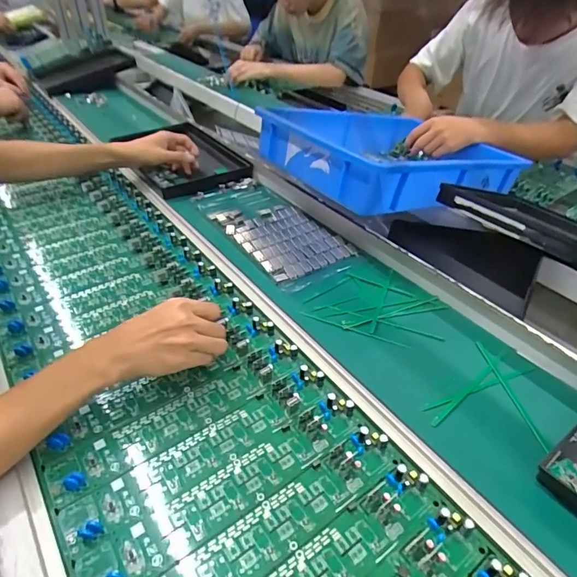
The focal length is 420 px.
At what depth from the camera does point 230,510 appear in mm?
372

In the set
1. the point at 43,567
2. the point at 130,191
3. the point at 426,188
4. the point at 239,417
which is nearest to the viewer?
the point at 43,567

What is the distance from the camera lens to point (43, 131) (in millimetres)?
1106

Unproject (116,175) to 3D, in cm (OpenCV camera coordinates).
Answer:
(-35.5, -23.4, 87.8)

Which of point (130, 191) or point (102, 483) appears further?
point (130, 191)

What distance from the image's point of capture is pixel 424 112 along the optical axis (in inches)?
40.64

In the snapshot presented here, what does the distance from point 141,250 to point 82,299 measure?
0.12 m

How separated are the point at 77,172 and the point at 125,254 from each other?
0.30m

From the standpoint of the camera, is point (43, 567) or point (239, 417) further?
point (239, 417)

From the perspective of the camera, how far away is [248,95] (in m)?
1.43

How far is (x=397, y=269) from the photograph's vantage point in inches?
24.60

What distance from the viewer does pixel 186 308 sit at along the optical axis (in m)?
0.45

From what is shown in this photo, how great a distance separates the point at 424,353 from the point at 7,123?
124.8 cm

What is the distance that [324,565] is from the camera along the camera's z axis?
0.34 meters

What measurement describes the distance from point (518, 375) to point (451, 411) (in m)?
0.11

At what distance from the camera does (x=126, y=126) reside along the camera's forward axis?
3.588 ft

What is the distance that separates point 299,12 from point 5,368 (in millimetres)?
1474

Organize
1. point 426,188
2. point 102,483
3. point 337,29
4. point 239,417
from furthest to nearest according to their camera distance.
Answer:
1. point 337,29
2. point 426,188
3. point 239,417
4. point 102,483

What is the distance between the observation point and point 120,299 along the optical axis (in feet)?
1.93

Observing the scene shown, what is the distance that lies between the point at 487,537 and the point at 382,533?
0.288 ft

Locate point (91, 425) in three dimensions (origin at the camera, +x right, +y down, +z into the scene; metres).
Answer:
(-0.200, 0.139, 0.432)

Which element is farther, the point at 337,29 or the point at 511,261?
the point at 337,29

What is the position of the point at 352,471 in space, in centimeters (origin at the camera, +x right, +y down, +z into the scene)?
(6.0, 17.3, 40.0)
